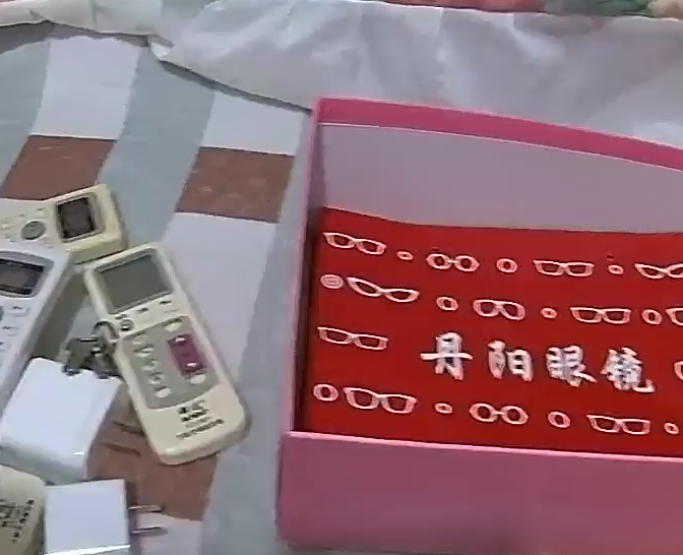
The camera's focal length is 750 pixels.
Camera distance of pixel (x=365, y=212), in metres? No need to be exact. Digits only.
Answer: 0.44
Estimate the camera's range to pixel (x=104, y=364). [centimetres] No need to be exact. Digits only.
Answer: 39
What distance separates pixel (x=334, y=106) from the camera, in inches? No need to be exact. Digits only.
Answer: 15
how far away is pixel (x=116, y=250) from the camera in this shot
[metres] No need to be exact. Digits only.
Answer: 0.45
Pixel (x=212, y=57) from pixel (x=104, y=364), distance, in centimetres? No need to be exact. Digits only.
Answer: 24
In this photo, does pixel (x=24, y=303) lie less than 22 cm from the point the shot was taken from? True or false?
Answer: false
